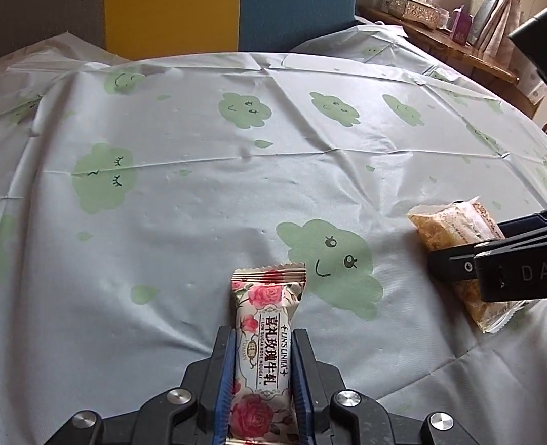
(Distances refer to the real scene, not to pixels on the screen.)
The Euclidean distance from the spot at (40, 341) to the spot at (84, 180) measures 4.2 inches.
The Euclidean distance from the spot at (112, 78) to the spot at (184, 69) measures 3.1 inches.
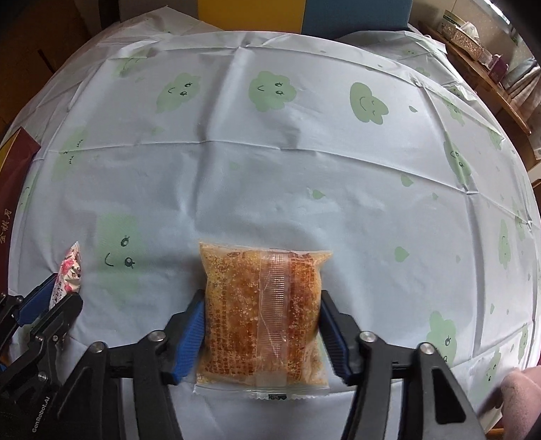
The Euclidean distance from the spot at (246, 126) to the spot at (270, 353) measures 6.2 inches.
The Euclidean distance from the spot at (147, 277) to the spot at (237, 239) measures 2.5 inches.
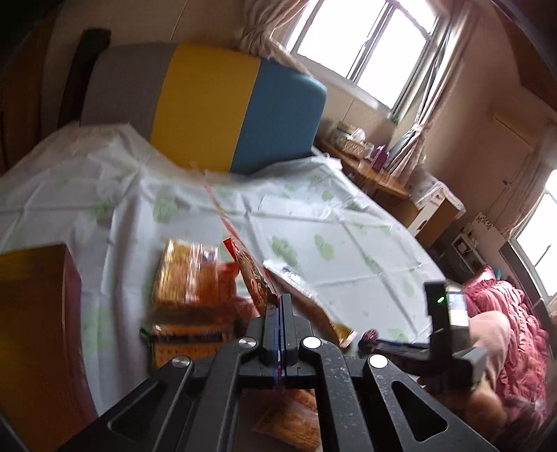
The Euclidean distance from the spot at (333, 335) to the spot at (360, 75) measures 63.6 inches.
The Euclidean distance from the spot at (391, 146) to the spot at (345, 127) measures 25.0 inches.
